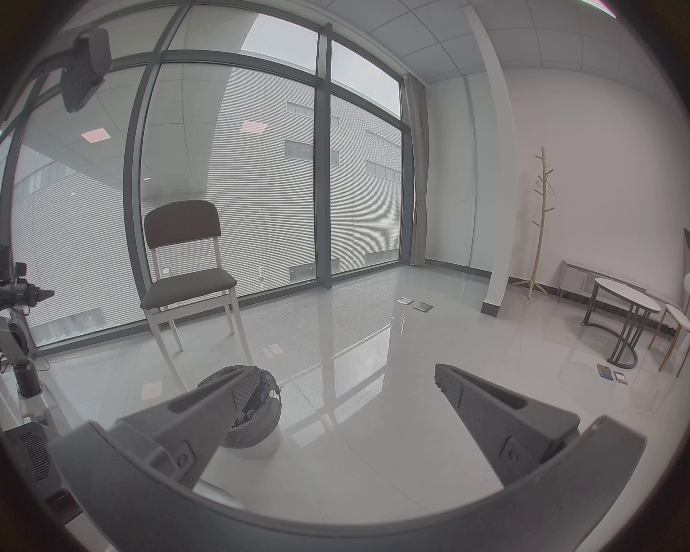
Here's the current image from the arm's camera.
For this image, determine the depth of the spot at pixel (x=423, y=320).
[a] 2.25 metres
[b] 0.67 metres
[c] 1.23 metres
c
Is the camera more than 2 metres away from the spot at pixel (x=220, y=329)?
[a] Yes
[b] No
b
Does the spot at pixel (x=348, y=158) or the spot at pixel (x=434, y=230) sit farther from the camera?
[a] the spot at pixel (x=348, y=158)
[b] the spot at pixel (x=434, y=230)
b
